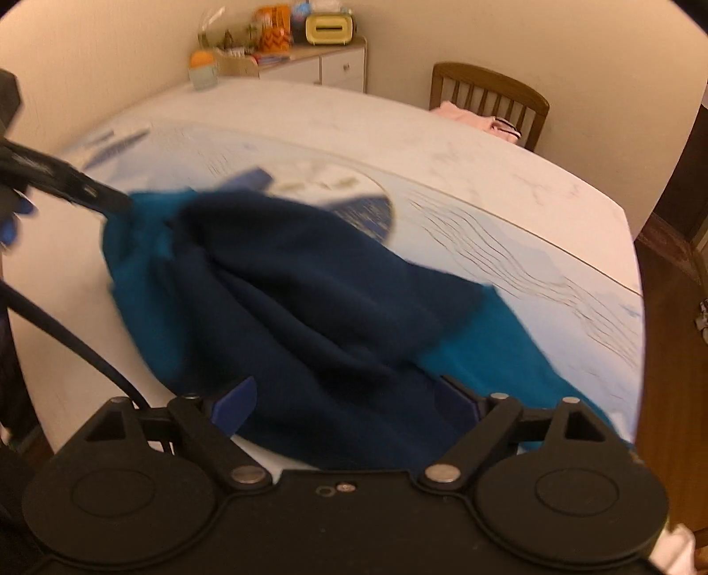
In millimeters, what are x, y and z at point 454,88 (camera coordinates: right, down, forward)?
(365, -801, 977)

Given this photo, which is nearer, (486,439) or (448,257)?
(486,439)

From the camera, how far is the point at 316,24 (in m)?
0.788

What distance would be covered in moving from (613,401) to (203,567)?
343 millimetres

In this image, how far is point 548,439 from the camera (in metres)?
0.066

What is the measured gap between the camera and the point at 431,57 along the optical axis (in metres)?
0.930

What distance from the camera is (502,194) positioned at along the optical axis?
42.1cm

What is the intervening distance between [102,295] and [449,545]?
0.379 m

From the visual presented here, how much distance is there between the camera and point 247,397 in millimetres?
114

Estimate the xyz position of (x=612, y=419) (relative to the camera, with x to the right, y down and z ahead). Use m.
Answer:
(0.240, 0.105, 0.223)

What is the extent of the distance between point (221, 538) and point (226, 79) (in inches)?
42.59

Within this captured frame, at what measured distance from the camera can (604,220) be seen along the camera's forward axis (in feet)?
1.355

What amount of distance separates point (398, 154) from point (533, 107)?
803 millimetres

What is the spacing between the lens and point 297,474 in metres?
0.057

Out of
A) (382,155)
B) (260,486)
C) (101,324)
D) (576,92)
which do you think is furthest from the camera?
(576,92)

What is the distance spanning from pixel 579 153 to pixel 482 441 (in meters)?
1.297

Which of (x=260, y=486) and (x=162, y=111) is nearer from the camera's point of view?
(x=260, y=486)

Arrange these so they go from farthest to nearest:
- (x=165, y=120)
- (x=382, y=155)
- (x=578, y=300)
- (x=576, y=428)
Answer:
1. (x=165, y=120)
2. (x=382, y=155)
3. (x=578, y=300)
4. (x=576, y=428)

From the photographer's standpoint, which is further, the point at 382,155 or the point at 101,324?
the point at 382,155

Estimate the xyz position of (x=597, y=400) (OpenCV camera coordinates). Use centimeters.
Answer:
(22.5, 8.7, 23.6)

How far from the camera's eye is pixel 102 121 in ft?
1.689

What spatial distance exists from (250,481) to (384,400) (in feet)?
0.583

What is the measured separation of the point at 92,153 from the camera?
525mm
